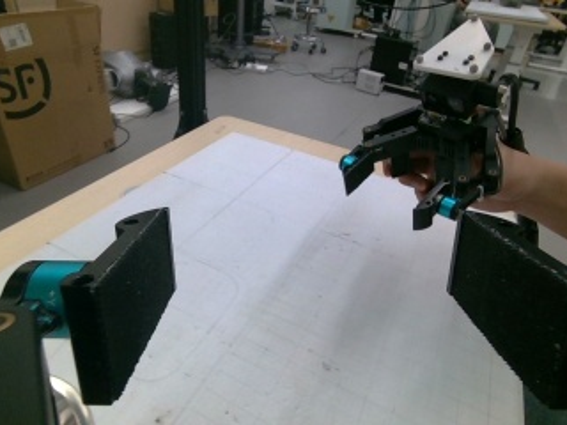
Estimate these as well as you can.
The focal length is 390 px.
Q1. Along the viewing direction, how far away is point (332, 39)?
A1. 4.629 meters

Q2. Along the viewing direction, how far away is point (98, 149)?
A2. 1.867 meters

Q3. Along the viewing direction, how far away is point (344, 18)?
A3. 4.697 meters

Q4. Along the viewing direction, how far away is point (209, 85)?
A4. 2.904 meters

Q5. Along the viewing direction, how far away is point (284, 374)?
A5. 0.335 meters

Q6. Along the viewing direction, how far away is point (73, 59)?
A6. 1.583 meters

